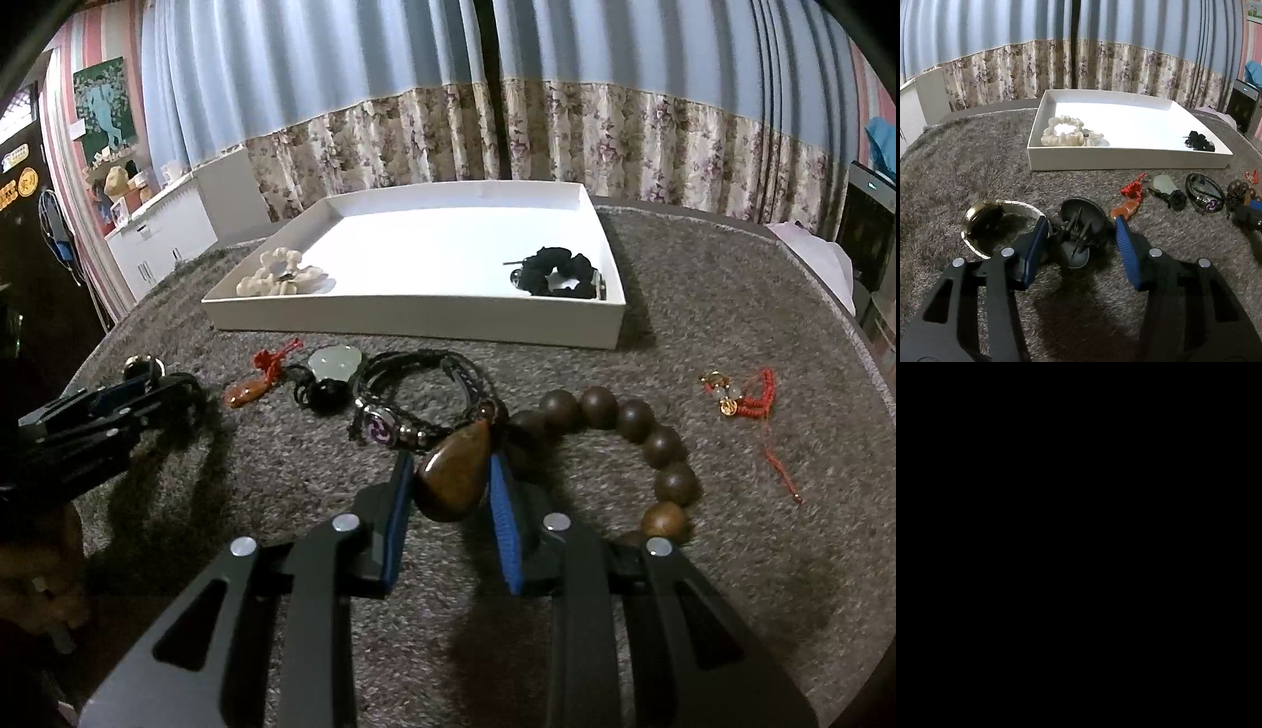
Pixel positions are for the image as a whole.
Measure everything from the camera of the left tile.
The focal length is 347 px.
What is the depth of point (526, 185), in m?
0.343
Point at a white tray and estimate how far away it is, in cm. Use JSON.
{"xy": [415, 316], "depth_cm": 20.8}
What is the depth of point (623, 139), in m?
1.036
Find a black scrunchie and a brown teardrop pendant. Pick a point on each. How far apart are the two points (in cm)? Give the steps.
Black scrunchie: at (555, 272), depth ≈ 25.4 cm
Brown teardrop pendant: at (454, 476), depth ≈ 11.1 cm
Gap in the image plane ≈ 13.7 cm
Depth gap = 25.4 − 11.1 = 14.3 cm
Distance = √(gap in the image plane² + depth gap²) = √(13.7² + 14.3²) = 19.8 cm
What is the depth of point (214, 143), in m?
1.186
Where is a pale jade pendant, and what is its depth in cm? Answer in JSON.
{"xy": [336, 362], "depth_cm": 20.6}
